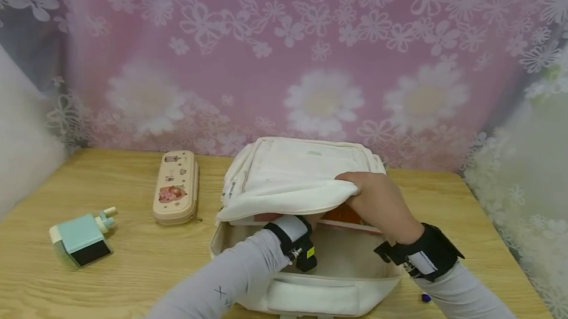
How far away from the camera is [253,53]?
22.41 inches

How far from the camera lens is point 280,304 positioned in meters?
0.414

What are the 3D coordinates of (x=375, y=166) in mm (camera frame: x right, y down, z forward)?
(211, 19, 640)

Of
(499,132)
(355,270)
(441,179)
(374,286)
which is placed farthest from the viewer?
(441,179)

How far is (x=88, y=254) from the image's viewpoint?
49.4 centimetres

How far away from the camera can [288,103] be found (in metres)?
0.662

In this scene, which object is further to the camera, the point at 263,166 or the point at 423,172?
the point at 423,172

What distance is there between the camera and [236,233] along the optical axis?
0.546 m

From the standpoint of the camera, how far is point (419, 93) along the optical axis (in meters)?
0.605

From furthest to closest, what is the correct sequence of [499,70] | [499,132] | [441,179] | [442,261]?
[441,179], [499,132], [499,70], [442,261]

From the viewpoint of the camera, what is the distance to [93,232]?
0.500 meters

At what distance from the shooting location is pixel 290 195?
0.377 metres

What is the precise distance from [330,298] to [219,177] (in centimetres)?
40.5

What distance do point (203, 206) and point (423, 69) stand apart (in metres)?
0.564

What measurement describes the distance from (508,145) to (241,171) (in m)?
0.587

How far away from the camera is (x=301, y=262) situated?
45.7 cm

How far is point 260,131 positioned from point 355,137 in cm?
24.3

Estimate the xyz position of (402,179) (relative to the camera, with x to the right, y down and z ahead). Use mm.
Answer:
(315, 58, 732)

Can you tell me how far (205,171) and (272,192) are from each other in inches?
14.95

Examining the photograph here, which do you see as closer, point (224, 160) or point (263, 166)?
point (263, 166)

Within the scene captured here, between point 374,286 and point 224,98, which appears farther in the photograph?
point 224,98

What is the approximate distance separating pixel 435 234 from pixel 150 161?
25.98 inches

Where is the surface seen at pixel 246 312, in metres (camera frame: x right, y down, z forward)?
(-0.059, 0.266, 0.445)
